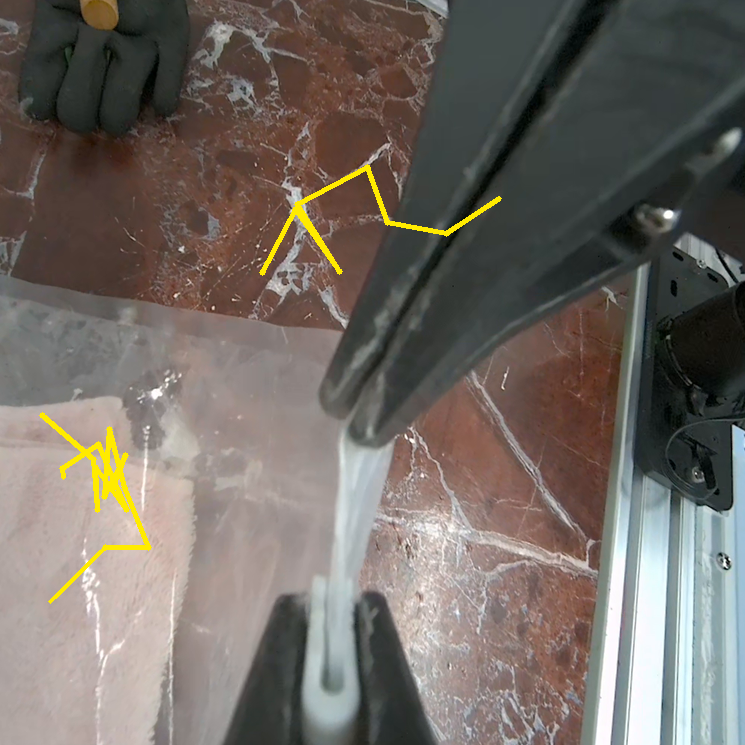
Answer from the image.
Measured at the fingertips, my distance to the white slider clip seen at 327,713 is 2.8 centimeters.
